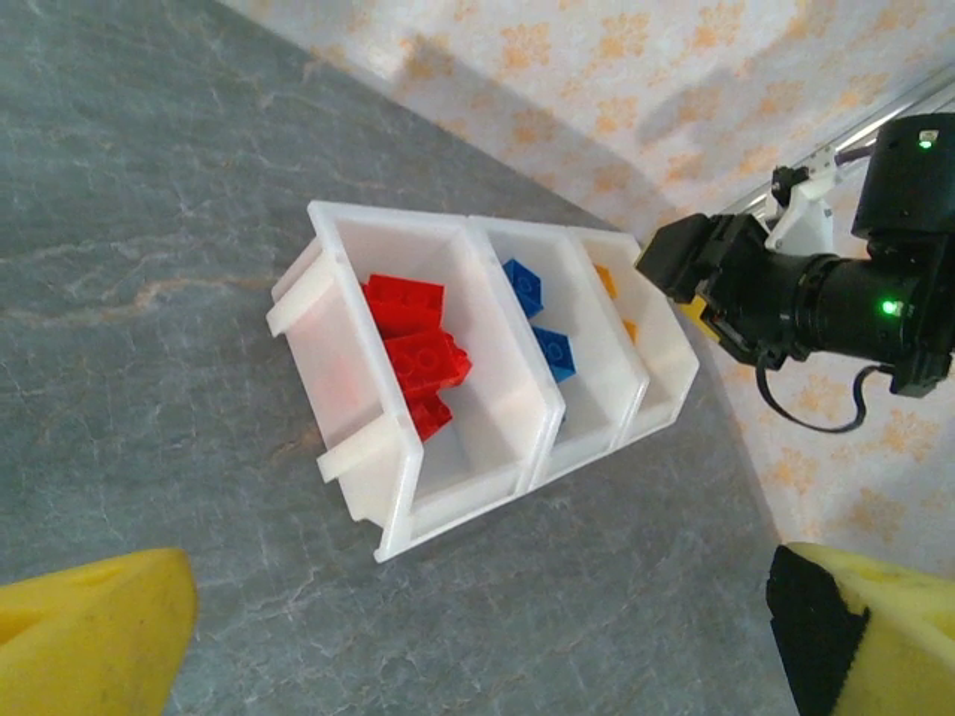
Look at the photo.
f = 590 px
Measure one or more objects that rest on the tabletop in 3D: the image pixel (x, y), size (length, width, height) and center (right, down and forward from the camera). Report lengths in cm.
- white plastic bin: [508, 412], [17.4, 12.3, 8.0], [-3.6, 1.1, 34.7] cm

